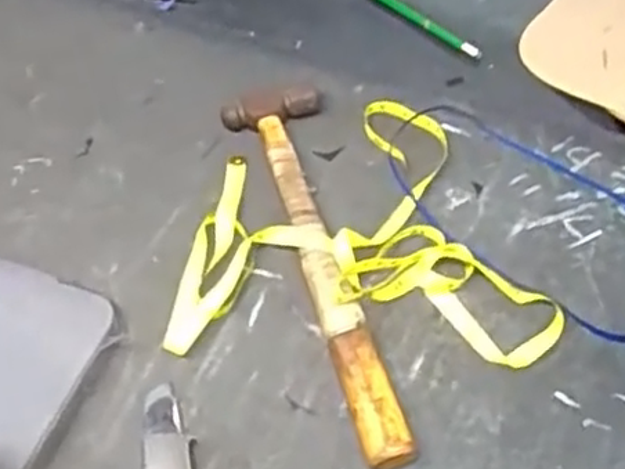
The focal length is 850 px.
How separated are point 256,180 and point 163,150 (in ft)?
0.253

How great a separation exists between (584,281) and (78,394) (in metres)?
0.343

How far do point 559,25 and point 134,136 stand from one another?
0.389 m

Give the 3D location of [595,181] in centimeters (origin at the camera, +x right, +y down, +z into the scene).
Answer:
(21.5, -4.0, 63.8)

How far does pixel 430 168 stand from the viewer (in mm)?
638

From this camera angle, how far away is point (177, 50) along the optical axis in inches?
28.17

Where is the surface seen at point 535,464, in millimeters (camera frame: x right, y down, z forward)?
(135, 139, 519)

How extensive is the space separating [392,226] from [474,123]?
0.122 meters

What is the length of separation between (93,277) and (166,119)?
0.482 feet

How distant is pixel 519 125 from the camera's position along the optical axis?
66.8cm

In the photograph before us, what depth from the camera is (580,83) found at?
27.92 inches

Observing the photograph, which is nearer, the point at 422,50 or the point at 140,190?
the point at 140,190

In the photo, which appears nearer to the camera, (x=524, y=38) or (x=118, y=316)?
(x=118, y=316)

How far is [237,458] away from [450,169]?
0.263m

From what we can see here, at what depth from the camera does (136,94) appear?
68.7 centimetres

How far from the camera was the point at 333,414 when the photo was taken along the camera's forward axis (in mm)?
538

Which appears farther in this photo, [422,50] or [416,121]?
[422,50]

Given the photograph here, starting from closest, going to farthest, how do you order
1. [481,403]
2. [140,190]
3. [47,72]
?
[481,403] → [140,190] → [47,72]

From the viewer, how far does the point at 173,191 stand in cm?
63.0

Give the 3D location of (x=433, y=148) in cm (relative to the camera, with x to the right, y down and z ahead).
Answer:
(9.2, -6.5, 64.6)

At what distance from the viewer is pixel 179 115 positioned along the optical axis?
66.8 cm

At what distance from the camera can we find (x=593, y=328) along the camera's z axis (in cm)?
56.5

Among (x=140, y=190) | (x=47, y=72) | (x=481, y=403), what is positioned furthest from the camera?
(x=47, y=72)
